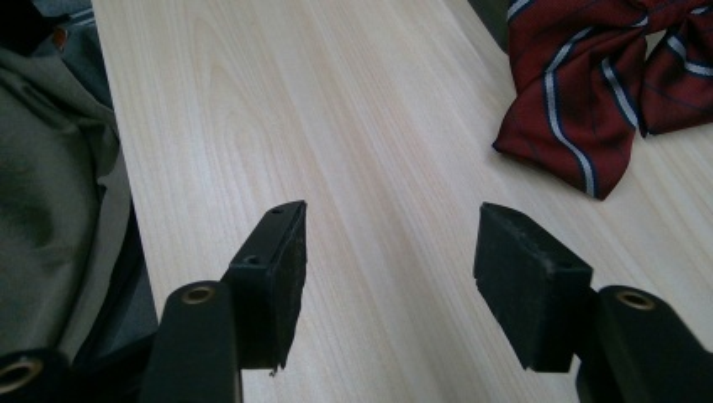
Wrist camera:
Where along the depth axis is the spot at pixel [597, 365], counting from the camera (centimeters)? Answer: Roughly 7 centimeters from the viewpoint.
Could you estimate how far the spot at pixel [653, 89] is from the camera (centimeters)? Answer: 18 centimeters from the camera.
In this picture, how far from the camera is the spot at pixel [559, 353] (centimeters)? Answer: About 7 centimeters.
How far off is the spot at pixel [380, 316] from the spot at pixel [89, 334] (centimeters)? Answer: Approximately 22 centimeters.
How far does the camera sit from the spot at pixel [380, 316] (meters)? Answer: The camera is 0.18 meters from the spot at pixel [380, 316].
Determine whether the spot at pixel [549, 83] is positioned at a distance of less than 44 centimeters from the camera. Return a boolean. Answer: True
